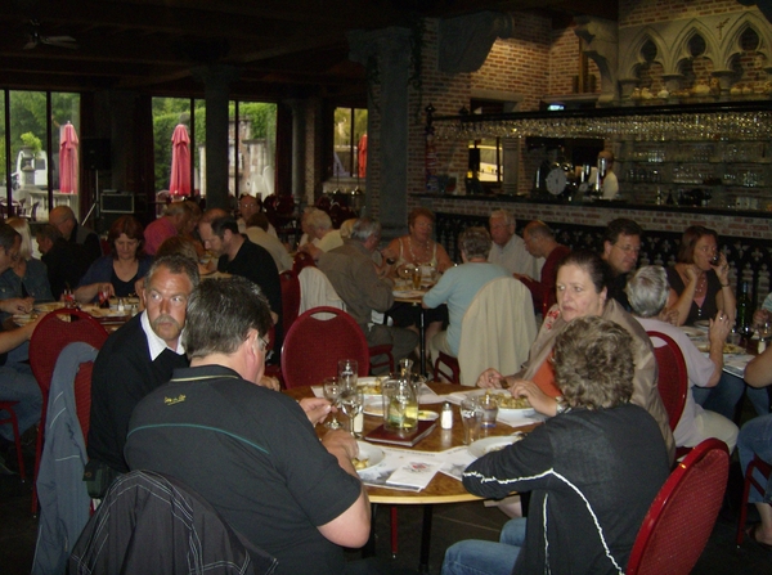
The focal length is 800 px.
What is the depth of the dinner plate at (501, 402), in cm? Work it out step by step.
Opposite edges: (471, 390), (531, 415)
Real span ≈ 21.7 cm
Span in the image = √((531 - 471)² + (415 - 390)²) = 65 px
Depth = focal length · real span / span in the image = 800 · 21.7 / 65 = 267.1 cm
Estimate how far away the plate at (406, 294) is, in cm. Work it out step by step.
Opposite edges: (392, 293), (425, 293)
Real span ≈ 19.9 cm
Span in the image = 425 - 392 = 33 px
Depth = focal length · real span / span in the image = 800 · 19.9 / 33 = 482.4 cm
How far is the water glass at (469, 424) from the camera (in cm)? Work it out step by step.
Opposite edges: (465, 397), (473, 442)
Real span ≈ 13.4 cm
Span in the image = √((473 - 465)² + (442 - 397)²) = 46 px
Depth = focal length · real span / span in the image = 800 · 13.4 / 46 = 233.0 cm
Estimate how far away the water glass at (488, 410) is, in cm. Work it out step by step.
Opposite edges: (487, 392), (490, 428)
Real span ≈ 11.4 cm
Span in the image = √((490 - 487)² + (428 - 392)²) = 36 px
Depth = focal length · real span / span in the image = 800 · 11.4 / 36 = 253.3 cm
